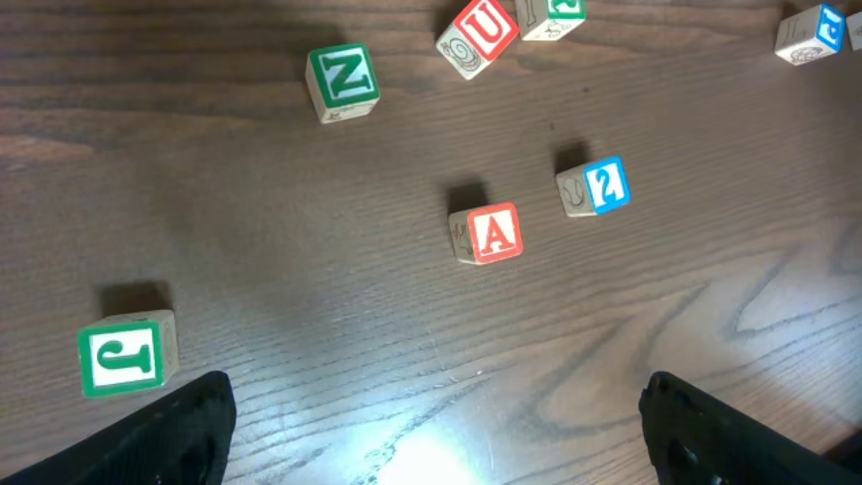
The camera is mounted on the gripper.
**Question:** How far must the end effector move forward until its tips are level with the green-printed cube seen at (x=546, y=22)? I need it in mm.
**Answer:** 218

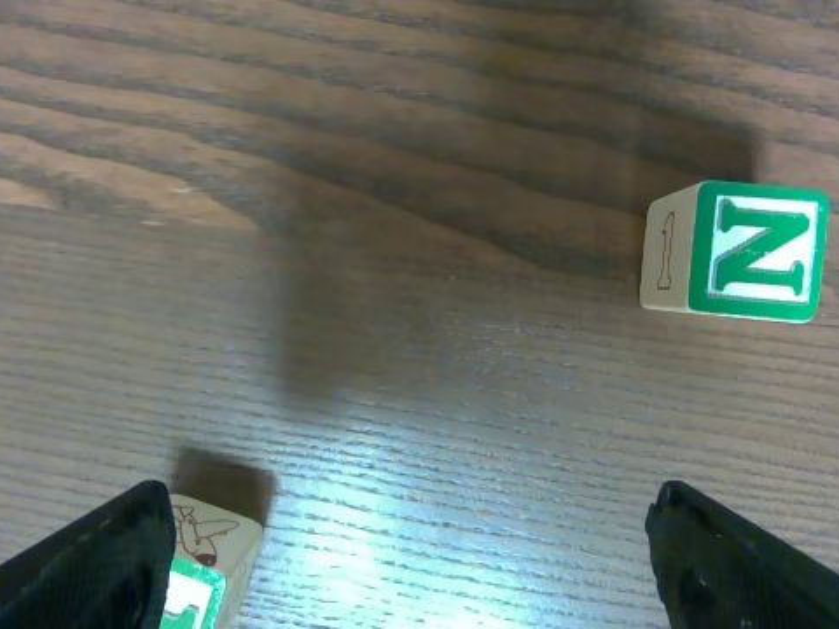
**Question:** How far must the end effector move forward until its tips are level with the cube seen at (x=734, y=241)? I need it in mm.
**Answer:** 49

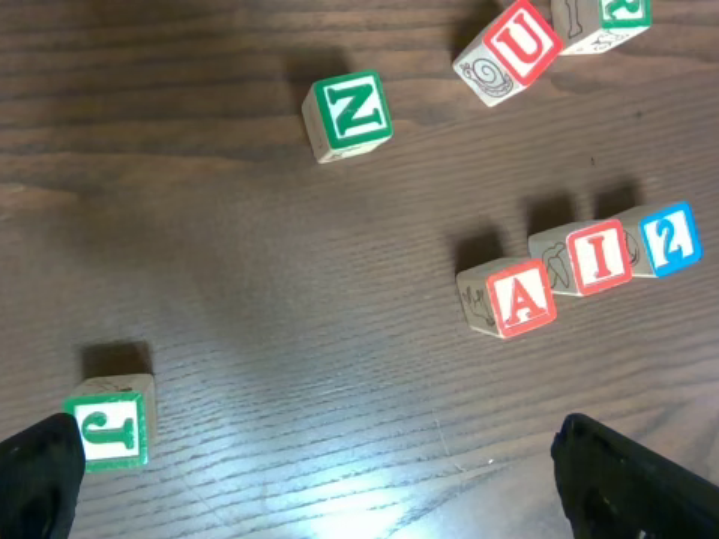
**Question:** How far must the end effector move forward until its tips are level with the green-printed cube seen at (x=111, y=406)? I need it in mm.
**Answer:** 75

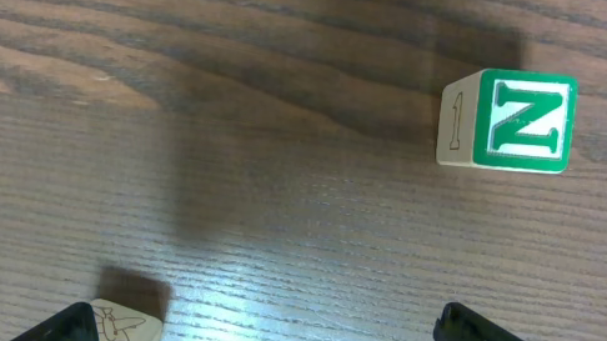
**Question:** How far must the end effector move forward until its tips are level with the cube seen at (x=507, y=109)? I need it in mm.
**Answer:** 48

